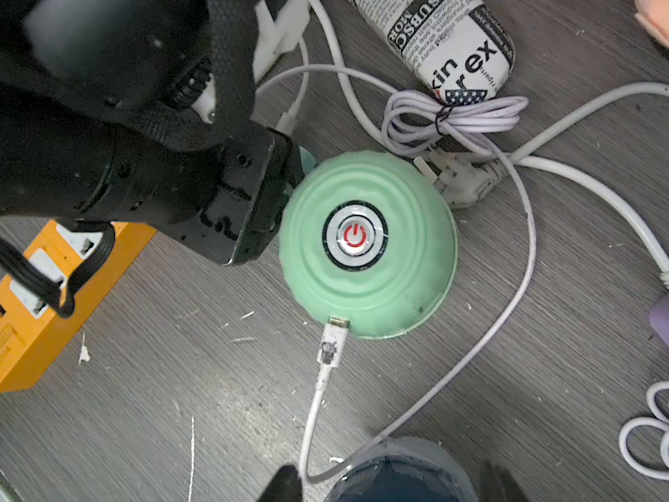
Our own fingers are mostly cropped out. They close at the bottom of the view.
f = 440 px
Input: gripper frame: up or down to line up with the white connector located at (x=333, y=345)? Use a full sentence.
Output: To aim directly at the white connector located at (x=333, y=345), the end effector must shift, in its own frame, down.
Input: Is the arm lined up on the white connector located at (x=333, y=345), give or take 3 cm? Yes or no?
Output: No.
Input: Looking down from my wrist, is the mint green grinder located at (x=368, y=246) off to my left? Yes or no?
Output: Yes.
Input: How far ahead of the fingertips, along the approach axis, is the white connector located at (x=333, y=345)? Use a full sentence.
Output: Projected onto the approach axis, the distance from the fingertips to the white connector located at (x=333, y=345) comes to 8.6 cm.
